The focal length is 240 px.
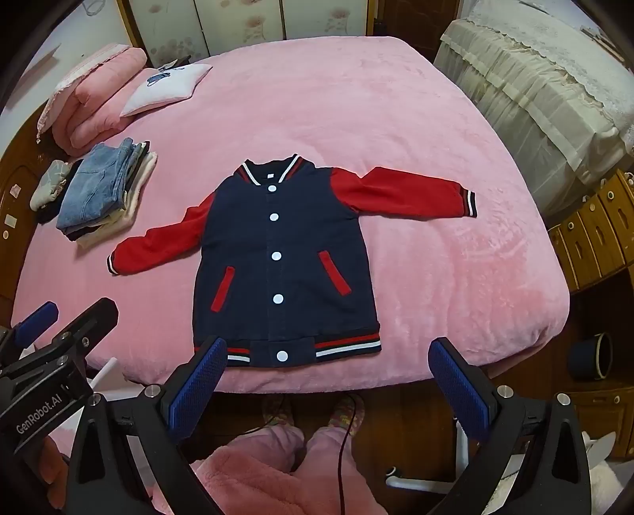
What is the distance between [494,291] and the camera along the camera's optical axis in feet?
1.459

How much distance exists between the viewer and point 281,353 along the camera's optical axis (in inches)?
15.42

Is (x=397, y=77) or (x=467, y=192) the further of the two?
(x=397, y=77)

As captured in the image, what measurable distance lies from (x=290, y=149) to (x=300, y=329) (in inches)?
18.01

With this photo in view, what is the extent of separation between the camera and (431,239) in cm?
48.6

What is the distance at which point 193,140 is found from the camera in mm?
610

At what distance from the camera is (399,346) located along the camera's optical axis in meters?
0.411

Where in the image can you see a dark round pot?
(591, 357)

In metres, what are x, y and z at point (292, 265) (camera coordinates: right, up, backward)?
(-0.057, 0.010, -0.449)

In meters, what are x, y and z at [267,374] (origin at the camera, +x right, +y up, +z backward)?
(-0.097, -0.179, -0.389)

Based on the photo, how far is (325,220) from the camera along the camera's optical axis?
488mm

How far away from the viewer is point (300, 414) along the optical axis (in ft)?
3.566

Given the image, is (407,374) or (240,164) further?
(240,164)

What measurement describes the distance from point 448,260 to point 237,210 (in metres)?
0.460

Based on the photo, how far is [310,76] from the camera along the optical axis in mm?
781

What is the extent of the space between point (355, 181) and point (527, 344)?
22.72 inches

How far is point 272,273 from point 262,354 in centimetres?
14.7

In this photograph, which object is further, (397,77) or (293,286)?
(397,77)
